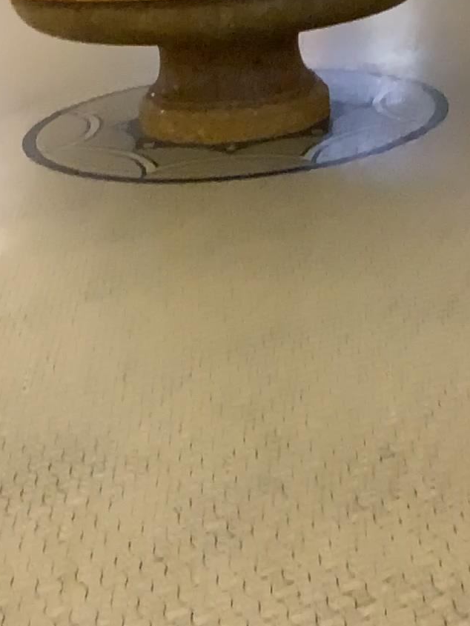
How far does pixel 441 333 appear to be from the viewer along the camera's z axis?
313 cm

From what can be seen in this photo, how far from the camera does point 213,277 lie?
12.0ft

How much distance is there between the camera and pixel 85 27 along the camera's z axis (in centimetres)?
451

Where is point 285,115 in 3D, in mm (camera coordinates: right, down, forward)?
(207, -796, 4755)

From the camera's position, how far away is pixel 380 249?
373 centimetres

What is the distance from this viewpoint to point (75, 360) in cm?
321

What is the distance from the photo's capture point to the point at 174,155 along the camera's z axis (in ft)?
15.1

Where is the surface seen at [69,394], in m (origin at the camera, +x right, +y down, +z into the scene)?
(-0.42, 0.21, 3.03)

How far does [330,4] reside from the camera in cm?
461

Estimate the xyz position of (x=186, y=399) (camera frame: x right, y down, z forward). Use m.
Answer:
(-0.12, 0.21, 2.94)

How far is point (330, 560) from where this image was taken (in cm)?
228

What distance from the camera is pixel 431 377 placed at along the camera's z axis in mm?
2913
